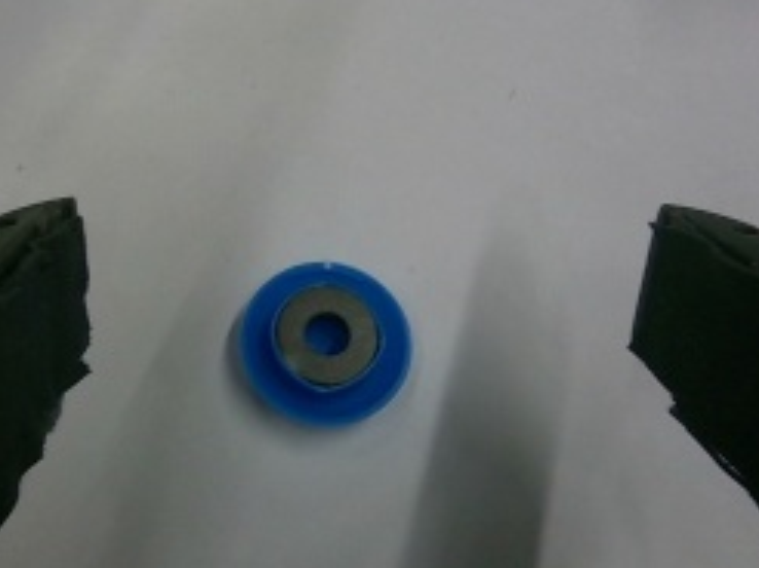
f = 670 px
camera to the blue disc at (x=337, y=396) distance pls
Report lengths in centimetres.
About 11.1 centimetres.
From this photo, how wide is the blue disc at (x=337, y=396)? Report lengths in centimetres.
Probably around 2.9 centimetres.
